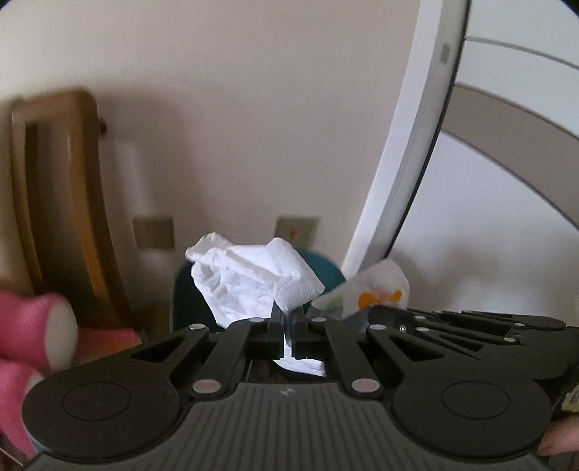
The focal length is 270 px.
How far away does the spot at <284, 177> sit from the point where this was shot? A rough figure will do.

47 centimetres

Which one's nearer, the spot at <300, 223> or the spot at <233, 194>?

the spot at <233, 194>

closer to camera: the spot at <174, 216> or the spot at <277, 297>?

the spot at <277, 297>

From the camera, how far is the spot at <355, 166>? A rough figure will do.

49 centimetres

does the spot at <280, 157> sit further than 94 centimetres away from the lens
Answer yes or no.

no

